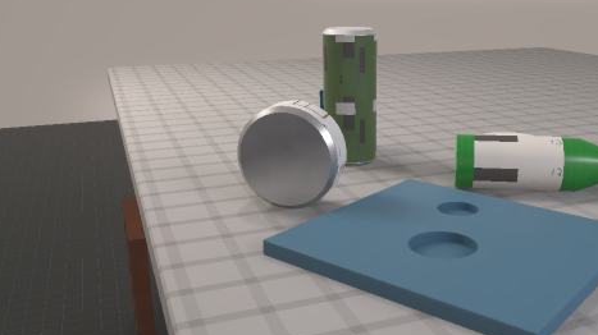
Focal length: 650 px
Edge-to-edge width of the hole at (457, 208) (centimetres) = 3.2
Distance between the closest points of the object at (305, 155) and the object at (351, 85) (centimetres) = 9.6
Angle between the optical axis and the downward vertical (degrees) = 74
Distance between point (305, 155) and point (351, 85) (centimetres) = 13.7
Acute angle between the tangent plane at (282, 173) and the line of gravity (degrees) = 0
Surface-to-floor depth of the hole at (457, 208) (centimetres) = 0.7
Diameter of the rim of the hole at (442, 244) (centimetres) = 4.6
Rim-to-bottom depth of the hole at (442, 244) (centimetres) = 0.7
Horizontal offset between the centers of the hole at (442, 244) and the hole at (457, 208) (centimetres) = 7.3
